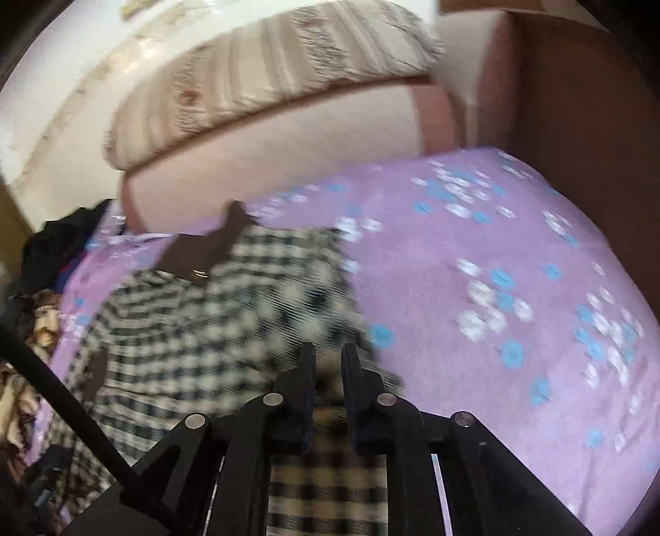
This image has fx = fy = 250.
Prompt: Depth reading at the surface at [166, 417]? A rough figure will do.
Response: 187 mm.

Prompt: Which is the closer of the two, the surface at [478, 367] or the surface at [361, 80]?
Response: The surface at [478, 367].

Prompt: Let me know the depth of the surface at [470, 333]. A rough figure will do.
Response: 186 mm.

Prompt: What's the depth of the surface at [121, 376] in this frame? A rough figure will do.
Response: 223 mm.

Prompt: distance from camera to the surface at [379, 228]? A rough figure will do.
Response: 301 mm.

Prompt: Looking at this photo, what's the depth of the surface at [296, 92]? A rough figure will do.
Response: 357 mm.

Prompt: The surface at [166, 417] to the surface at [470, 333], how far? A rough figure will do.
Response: 293 mm.

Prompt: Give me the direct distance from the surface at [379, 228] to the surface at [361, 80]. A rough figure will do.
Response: 311 mm.

